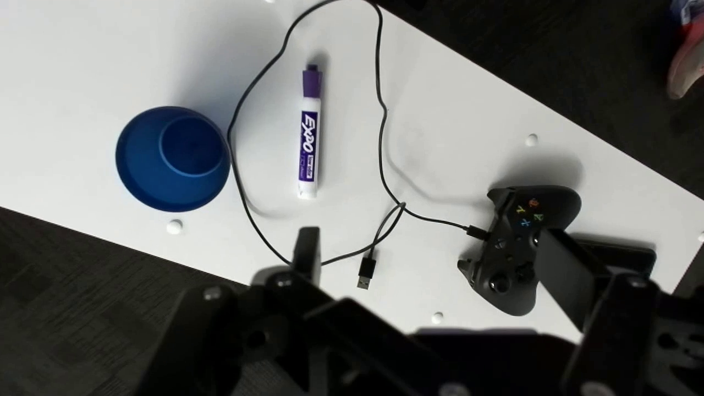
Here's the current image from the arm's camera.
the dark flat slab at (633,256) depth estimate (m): 0.483
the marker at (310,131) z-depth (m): 0.374
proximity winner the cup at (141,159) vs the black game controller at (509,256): cup
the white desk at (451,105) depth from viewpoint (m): 0.407
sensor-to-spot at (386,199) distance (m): 0.417
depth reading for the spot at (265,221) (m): 0.395
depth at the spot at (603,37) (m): 1.093
